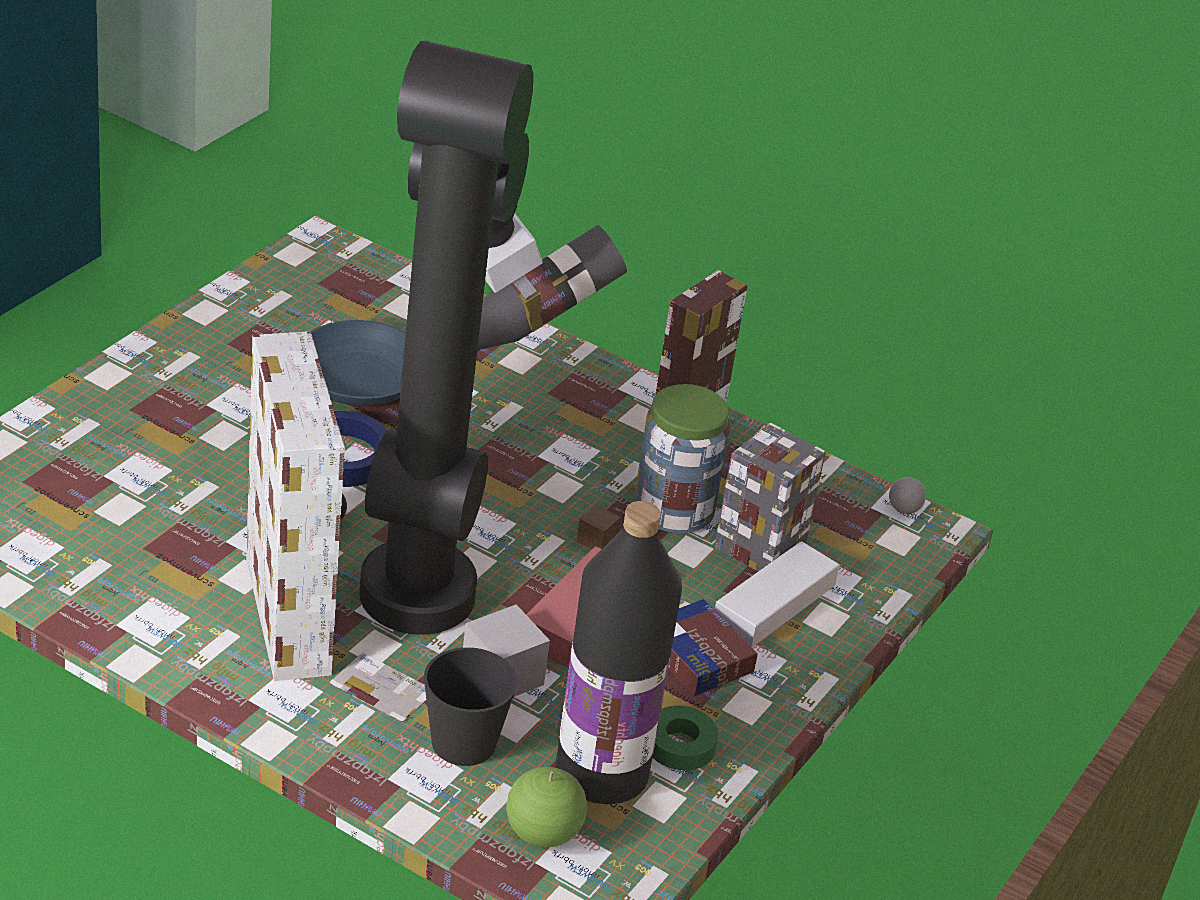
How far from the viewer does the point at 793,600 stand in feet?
7.83

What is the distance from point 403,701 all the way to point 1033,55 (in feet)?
11.37

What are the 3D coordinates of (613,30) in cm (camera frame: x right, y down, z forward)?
(3.0, -91.8, 518.5)

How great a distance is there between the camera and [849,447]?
160.35 inches

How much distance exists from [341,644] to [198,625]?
5.51 inches

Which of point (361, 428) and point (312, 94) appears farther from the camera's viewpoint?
point (312, 94)

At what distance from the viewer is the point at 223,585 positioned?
2350 millimetres

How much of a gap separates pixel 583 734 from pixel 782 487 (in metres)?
0.39

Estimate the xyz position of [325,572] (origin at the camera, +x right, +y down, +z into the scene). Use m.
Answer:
(-0.253, 0.113, 2.182)

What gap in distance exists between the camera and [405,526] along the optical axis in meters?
2.27

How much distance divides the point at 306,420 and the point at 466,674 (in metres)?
0.29

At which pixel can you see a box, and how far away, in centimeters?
(768, 496), 240.1 centimeters

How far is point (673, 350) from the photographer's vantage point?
2.54 metres

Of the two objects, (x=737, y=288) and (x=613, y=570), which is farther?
(x=737, y=288)

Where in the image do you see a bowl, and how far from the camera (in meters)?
(360, 361), 2.666 meters

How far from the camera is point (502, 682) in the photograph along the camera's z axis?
2.19 m

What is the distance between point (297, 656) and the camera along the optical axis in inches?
88.12

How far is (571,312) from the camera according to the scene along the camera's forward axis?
4303 millimetres

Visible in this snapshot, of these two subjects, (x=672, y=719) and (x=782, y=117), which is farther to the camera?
(x=782, y=117)
